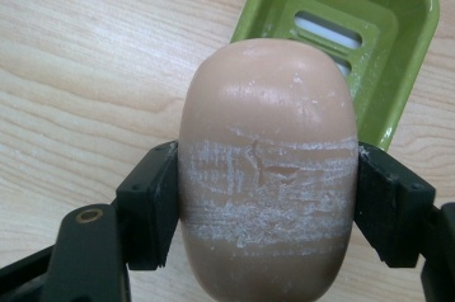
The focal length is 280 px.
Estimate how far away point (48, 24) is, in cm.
16.6
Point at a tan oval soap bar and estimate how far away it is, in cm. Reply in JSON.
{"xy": [268, 144], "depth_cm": 6.8}
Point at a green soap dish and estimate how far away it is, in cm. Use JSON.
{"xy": [371, 33], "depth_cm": 15.2}
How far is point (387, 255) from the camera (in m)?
0.075
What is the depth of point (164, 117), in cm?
16.9
